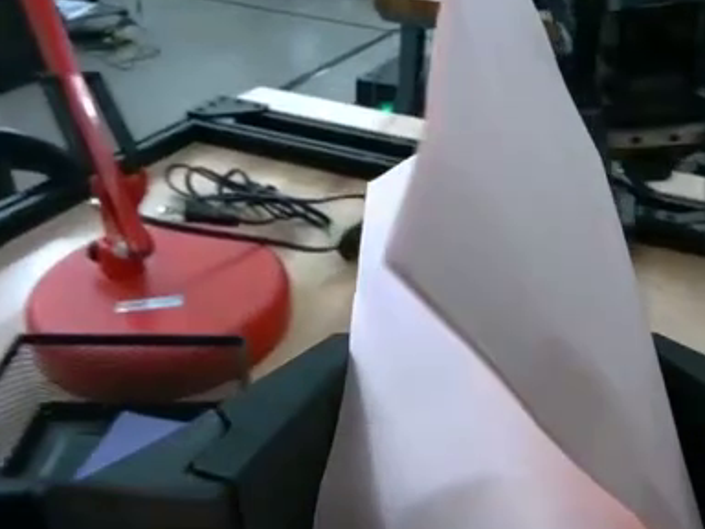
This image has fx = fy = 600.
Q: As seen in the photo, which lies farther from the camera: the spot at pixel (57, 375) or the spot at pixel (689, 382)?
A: the spot at pixel (57, 375)
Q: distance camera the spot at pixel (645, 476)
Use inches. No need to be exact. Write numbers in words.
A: three inches
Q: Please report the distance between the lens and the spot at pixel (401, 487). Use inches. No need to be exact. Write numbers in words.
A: three inches
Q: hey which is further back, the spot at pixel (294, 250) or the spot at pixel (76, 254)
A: the spot at pixel (294, 250)
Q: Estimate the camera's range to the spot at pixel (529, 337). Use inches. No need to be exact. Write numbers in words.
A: three inches
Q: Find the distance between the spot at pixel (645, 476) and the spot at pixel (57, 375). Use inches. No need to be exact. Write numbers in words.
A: thirteen inches
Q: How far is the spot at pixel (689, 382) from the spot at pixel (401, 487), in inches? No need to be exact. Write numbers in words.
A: two inches
